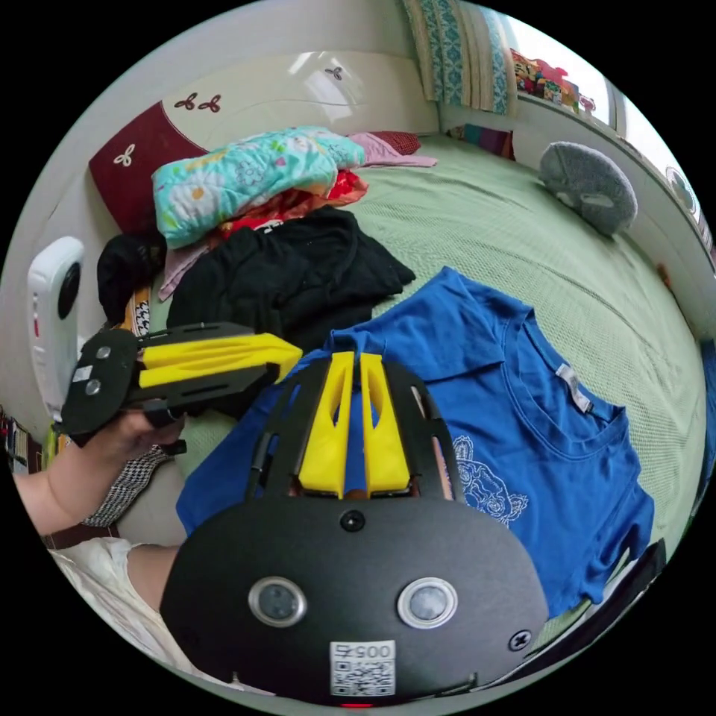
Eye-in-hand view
Give an estimate of the distance between the spot at 385,190 and the spot at 305,239. Answer in a sentence. Answer: Measured in 3D, the distance from the spot at 385,190 to the spot at 305,239 is 301 millimeters.
Can you tell how far the spot at 394,259 is from the camera? Answer in a sentence. Answer: Measured from the camera, the spot at 394,259 is 267 millimeters away.
Distance from camera: which is greater, the spot at 417,274 or the spot at 305,239? Answer in a sentence. Answer: Of the pair the spot at 417,274 and the spot at 305,239, the one farther out is the spot at 305,239.
From where the camera sits, does the spot at 480,260 lie nearer than the spot at 385,190? Reply YES or NO. Answer: YES.
What's the range from the camera to the spot at 438,307? Tell me briefly. Answer: The depth at the spot at 438,307 is 215 millimeters.
How much distance lies between the spot at 438,307 and the spot at 480,260, point to point? Reply in plain English. Answer: Straight-line distance, the spot at 438,307 to the spot at 480,260: 142 millimeters.
Determine whether the spot at 286,284 is located at a distance greater than 110 millimeters from the camera. Reply YES or NO. Answer: YES.
